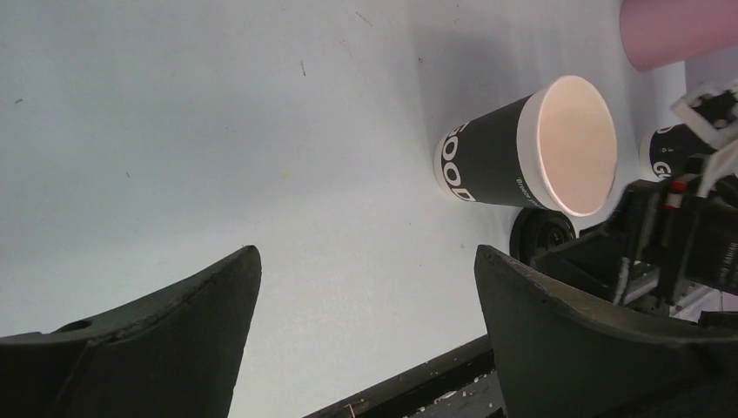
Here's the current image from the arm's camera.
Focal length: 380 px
how far the black-lidded dark-and-white paper cup at (529, 157) from gripper fingers
In inches, please.
5.0 inches.
